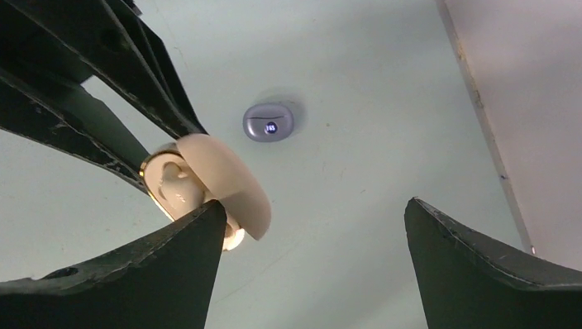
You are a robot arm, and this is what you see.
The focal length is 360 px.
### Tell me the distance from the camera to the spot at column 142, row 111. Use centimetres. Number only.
14.5

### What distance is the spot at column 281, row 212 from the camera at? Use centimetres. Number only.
46.2

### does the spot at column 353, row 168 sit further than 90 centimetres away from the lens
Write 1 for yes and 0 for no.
0

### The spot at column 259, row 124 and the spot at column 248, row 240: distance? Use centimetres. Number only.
14.6

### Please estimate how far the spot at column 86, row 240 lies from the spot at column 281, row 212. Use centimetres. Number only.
22.2

